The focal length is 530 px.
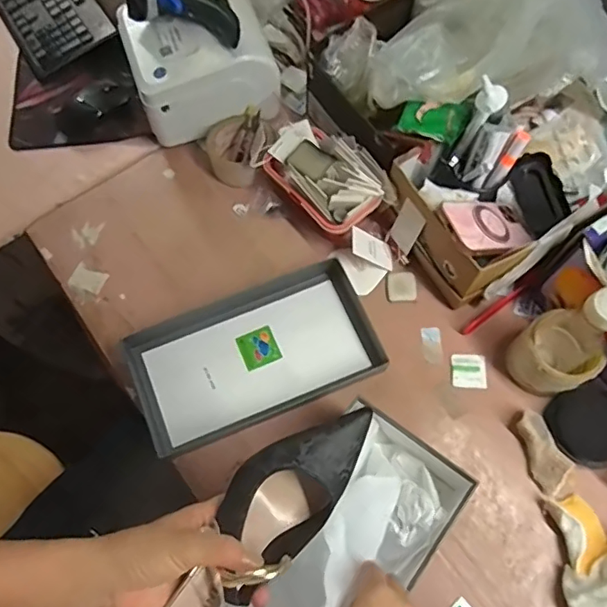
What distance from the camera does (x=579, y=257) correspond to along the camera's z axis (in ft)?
2.00

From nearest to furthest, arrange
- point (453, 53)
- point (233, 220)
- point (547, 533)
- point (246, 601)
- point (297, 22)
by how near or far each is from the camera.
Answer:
1. point (246, 601)
2. point (547, 533)
3. point (453, 53)
4. point (233, 220)
5. point (297, 22)

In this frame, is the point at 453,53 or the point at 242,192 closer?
the point at 453,53

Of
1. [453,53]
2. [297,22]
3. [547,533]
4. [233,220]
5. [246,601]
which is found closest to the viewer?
[246,601]

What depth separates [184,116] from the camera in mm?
769

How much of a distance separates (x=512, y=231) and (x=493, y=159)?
0.305ft

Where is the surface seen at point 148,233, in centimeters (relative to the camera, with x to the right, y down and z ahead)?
(-23.0, -10.2, 78.9)

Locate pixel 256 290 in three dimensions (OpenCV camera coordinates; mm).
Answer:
(-65, -17, 724)

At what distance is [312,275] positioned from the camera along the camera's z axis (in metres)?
0.73

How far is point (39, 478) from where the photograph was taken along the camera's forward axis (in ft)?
2.32

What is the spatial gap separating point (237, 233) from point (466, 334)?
35.2 centimetres

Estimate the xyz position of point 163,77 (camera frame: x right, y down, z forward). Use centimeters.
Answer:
(-19.0, -30.3, 73.0)

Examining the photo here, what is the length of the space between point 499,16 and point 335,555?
633 millimetres

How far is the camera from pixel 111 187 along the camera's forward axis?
0.81 m

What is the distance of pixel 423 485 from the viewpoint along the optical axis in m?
0.59

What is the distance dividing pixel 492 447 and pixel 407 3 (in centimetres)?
64.1

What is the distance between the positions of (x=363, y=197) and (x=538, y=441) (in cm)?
36.5

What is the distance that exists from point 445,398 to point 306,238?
29.2cm

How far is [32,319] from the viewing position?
3.592 feet

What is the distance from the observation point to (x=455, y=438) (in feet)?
2.17

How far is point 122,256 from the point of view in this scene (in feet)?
2.52

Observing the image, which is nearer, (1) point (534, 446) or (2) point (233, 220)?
(1) point (534, 446)

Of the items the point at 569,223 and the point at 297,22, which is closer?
the point at 569,223
